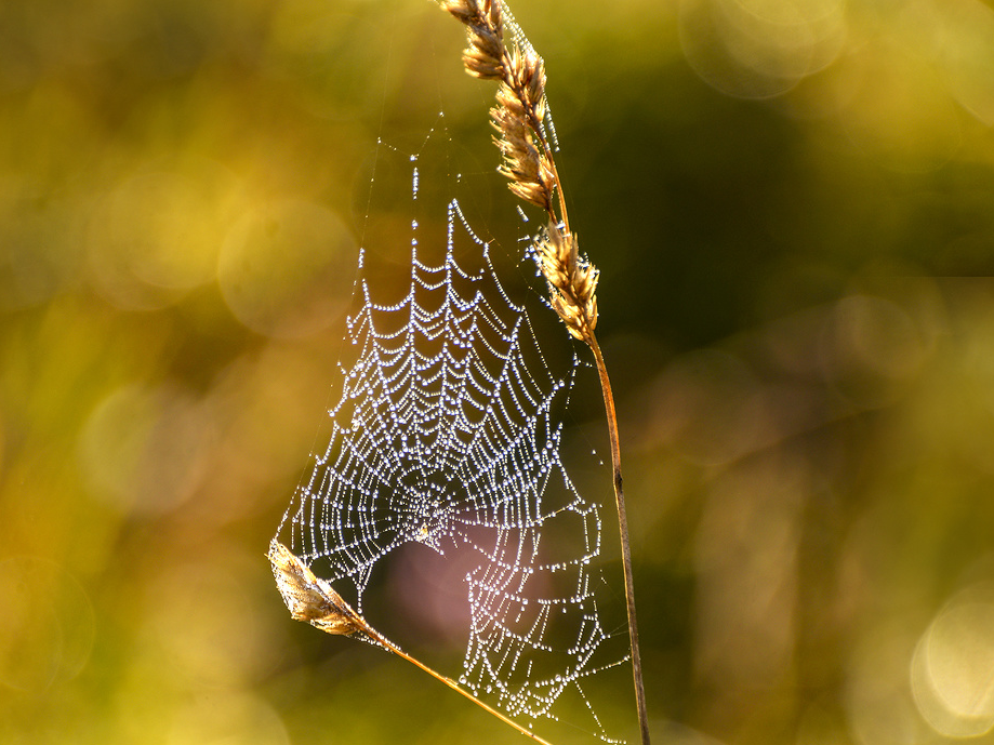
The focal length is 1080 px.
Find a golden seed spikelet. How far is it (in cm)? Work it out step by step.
Position in the image: (310, 594)
Edge pixels: (268, 551), (369, 639)
Size in the image = √((369 - 268)² + (639 - 551)²) = 134 px
Actual size ≈ 2.0 cm
Depth = focal length · actual size / size in the image = 1080 · 2.0 / 134 = 16.1 cm
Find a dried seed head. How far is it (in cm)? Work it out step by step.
Position in the image: (569, 279)
Edge pixels: (551, 222), (586, 338)
Size in the image = √((586 - 551)² + (338 - 222)²) = 121 px
Actual size ≈ 1.7 cm
Depth = focal length · actual size / size in the image = 1080 · 1.7 / 121 = 15.2 cm
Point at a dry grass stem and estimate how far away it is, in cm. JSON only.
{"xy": [349, 622], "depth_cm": 15.7}
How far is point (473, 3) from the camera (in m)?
0.145
